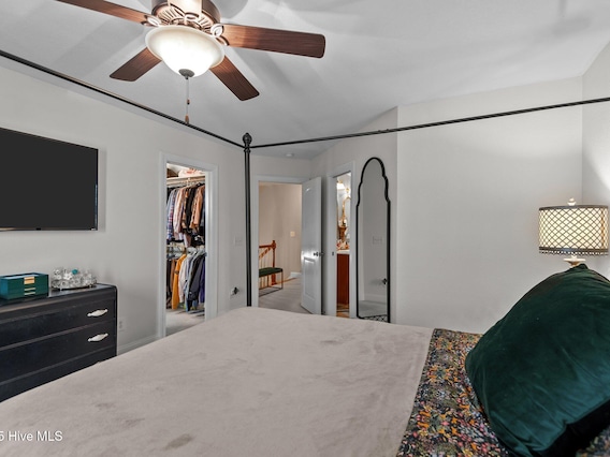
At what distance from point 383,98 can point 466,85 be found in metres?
0.66

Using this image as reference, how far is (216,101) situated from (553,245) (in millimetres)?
2800

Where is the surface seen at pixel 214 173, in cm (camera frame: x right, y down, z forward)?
(-116, -71, 412)

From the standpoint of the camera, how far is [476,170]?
2764mm

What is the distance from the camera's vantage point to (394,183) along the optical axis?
10.3 ft

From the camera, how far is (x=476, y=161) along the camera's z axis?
2764 millimetres

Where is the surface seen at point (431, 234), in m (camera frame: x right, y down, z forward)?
(1.17, 0.05, 2.95)

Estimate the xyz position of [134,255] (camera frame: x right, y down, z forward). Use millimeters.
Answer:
(-1669, 269, 3168)

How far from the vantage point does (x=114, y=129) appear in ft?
9.83

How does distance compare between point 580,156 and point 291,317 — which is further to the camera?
point 580,156

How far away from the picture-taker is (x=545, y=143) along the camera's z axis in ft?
8.33

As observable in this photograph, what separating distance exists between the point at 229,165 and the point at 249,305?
2.65 meters

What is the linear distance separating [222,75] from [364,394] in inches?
66.6

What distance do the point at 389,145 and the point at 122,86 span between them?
2424 mm

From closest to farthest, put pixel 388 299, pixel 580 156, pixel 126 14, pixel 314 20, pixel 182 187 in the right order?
pixel 126 14, pixel 314 20, pixel 580 156, pixel 388 299, pixel 182 187

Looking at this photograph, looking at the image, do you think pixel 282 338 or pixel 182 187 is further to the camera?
pixel 182 187

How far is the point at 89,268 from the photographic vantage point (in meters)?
2.80

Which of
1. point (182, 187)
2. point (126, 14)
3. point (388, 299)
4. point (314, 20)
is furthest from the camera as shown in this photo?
point (182, 187)

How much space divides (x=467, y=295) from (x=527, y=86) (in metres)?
1.80

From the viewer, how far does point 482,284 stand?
2.74 m

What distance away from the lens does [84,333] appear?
2314 mm

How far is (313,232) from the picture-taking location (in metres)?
4.58
